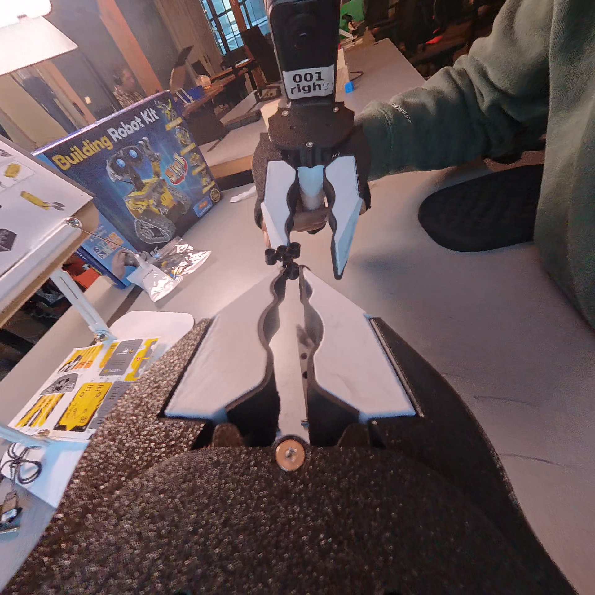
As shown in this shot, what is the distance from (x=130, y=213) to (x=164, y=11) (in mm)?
5780

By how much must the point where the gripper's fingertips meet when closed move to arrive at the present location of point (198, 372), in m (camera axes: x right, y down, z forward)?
(-0.030, 0.037, -0.078)

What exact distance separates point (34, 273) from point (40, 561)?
0.893 feet

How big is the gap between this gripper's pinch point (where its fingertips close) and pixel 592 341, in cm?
23.8

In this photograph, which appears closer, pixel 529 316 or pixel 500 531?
pixel 500 531

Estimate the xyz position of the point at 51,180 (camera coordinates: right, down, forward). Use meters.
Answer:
(-0.274, -0.131, 0.278)

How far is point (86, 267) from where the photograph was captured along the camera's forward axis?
5.617 feet

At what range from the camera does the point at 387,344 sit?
0.280 ft

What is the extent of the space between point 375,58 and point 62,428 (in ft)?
4.412

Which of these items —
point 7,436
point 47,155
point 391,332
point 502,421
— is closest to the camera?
point 391,332

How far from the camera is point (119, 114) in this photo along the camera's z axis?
418mm

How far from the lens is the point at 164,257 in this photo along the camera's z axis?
47.4cm

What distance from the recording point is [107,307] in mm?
454

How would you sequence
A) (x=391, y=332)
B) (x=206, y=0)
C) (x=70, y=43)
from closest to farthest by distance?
(x=391, y=332) < (x=70, y=43) < (x=206, y=0)

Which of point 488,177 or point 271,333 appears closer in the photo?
point 271,333

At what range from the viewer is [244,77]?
4214mm

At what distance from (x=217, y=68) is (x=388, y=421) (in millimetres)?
5770

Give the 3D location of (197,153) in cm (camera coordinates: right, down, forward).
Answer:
(-21.9, -31.6, 54.7)

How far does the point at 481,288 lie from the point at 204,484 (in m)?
0.292

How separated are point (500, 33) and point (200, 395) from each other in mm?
432

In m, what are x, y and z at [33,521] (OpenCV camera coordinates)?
(-0.247, 0.210, 0.234)

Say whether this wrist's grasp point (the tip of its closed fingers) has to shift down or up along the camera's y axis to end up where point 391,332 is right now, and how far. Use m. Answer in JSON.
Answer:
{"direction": "down", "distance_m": 0.027}

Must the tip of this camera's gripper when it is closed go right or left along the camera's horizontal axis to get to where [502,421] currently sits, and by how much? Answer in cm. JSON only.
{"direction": "right", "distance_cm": 14.6}

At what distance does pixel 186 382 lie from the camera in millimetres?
72

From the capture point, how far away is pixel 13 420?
326mm

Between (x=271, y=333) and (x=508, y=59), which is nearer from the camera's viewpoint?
(x=271, y=333)

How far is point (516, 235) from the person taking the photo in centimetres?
26.8
